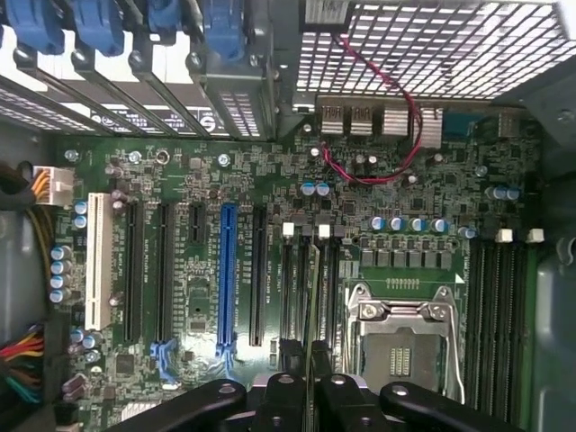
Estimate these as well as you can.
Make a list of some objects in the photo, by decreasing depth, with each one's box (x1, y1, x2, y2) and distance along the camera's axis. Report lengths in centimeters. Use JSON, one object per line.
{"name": "black memory slot", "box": [507, 245, 528, 425], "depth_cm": 23.3}
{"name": "black memory slot", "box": [294, 237, 310, 340], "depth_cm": 23.3}
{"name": "black memory slot", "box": [479, 243, 500, 416], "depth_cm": 23.2}
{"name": "black memory slot", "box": [326, 238, 340, 350], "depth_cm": 23.2}
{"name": "black memory slot", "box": [464, 239, 484, 409], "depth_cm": 23.2}
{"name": "black memory slot", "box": [281, 239, 294, 339], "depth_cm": 23.1}
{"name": "blue expansion slot", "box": [217, 203, 238, 354], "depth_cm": 22.7}
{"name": "black memory slot", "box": [249, 205, 268, 346], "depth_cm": 22.6}
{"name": "black memory slot", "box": [123, 202, 145, 343], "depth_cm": 22.5}
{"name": "green motherboard", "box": [54, 114, 541, 432], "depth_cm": 22.5}
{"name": "black expansion slot", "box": [156, 203, 176, 341], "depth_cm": 22.5}
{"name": "black expansion slot", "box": [188, 202, 206, 245], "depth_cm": 22.4}
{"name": "white PCI slot", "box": [85, 194, 112, 330], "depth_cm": 21.9}
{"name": "blue plastic latch", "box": [150, 339, 176, 384], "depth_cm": 21.9}
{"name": "blue plastic latch", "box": [6, 0, 65, 55], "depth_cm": 11.1}
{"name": "blue plastic latch", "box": [72, 0, 124, 57], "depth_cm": 11.0}
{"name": "blue plastic latch", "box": [203, 0, 246, 62], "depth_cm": 11.0}

